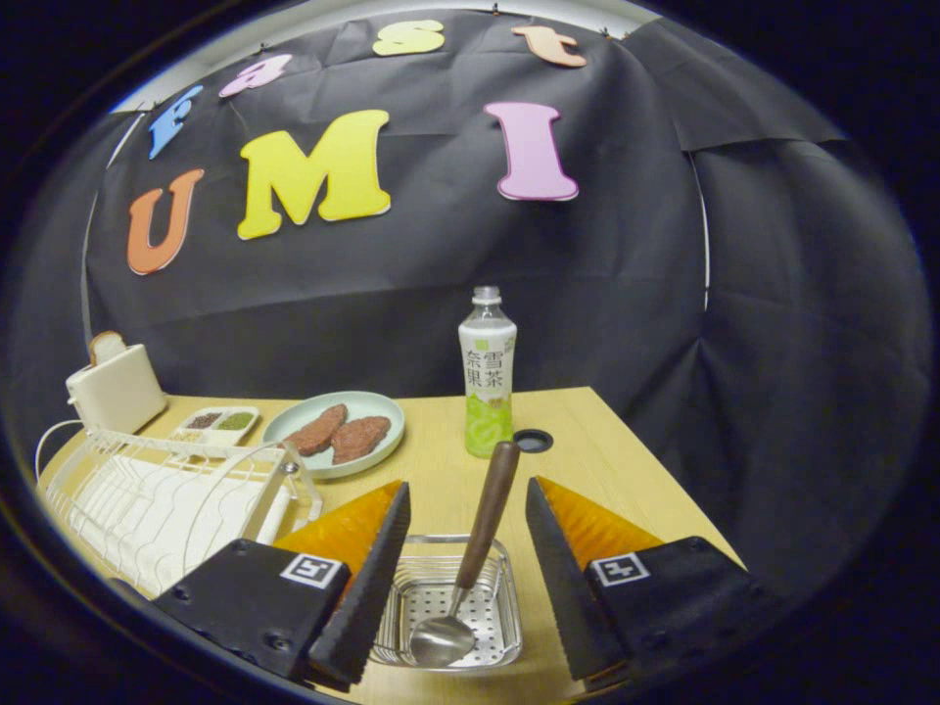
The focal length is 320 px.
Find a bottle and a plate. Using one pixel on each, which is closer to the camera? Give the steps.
Bottle: at (485, 331), depth ≈ 31.4 cm
Plate: at (367, 404), depth ≈ 49.0 cm
Comparison: 31.4 < 49.0
Answer: bottle
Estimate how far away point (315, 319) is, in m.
0.559
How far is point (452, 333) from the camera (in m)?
0.589
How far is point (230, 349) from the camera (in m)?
0.554
